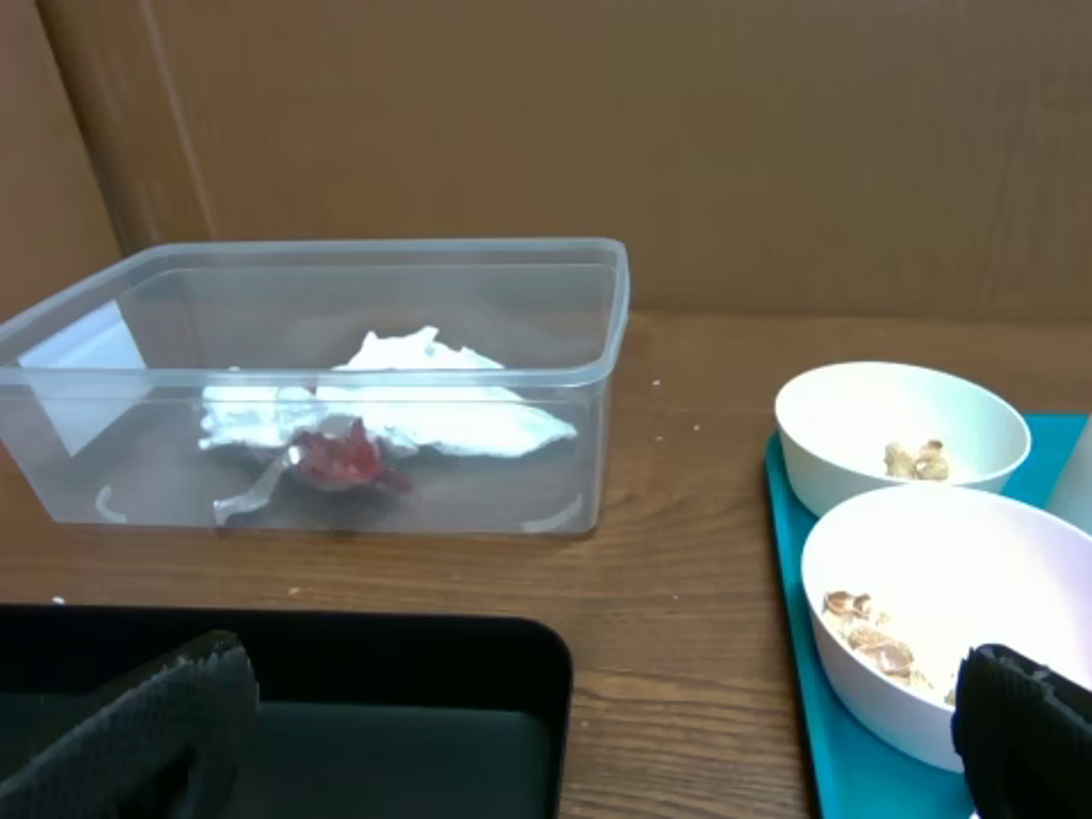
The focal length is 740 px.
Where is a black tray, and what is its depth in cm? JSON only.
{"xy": [415, 704], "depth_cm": 28.3}
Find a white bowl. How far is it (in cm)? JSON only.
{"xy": [861, 406], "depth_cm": 42.5}
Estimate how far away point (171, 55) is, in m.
0.56
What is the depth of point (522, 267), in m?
0.46
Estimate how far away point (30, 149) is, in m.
0.59
